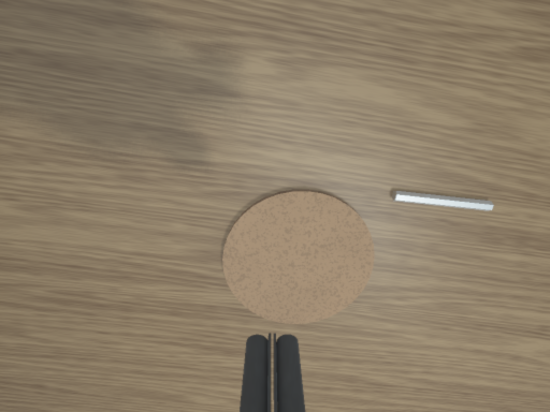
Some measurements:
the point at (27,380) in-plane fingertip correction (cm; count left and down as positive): +17.9, +12.2
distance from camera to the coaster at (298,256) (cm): 18.4
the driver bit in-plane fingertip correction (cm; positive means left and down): -9.8, -1.6
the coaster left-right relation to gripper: right
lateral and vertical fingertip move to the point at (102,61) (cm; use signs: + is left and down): +8.3, -8.9
